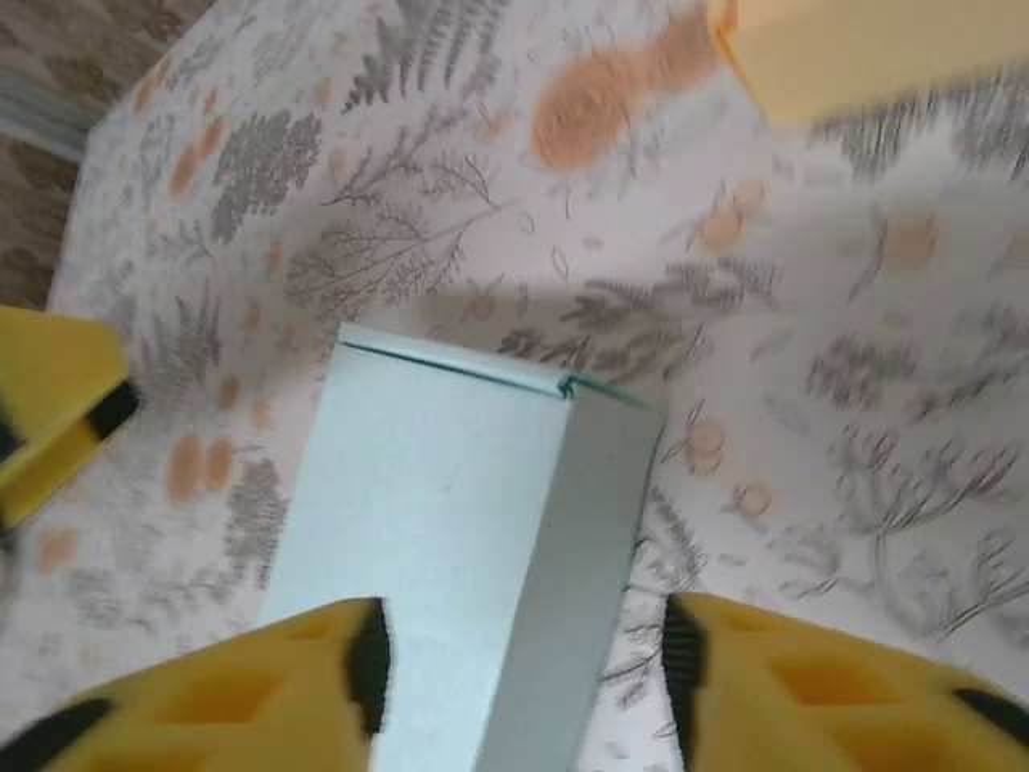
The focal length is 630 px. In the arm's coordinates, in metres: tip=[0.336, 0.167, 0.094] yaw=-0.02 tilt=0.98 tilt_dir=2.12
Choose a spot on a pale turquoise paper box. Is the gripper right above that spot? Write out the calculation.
Pale turquoise paper box: pixel (473, 483)
Going straight down, the gripper lands at: (735, 611)
Offset right in the picture ≈ -0.048 m
Offset up in the picture ≈ 0.032 m
Picture right, in the arm's axes = (cos(yaw), sin(yaw)) = (cos(-0.02), sin(-0.02)) = (1.000, -0.020)
Picture up, in the arm's axes = (-sin(yaw), cos(yaw)) = (0.020, 1.000)
Move = offset right * picture right + offset up * picture up = -0.048 * (1.000, -0.020) + 0.032 * (0.020, 1.000) = (-0.047, 0.033) m
Target = tip + move = (0.336, 0.167) + (-0.047, 0.033) = (0.289, 0.200) m
Length of the move = sqrt((-0.047)^2 + 0.033^2) = 0.057 m
Lined up (within 0.02 m)? 0.057 >= 0.02, so no
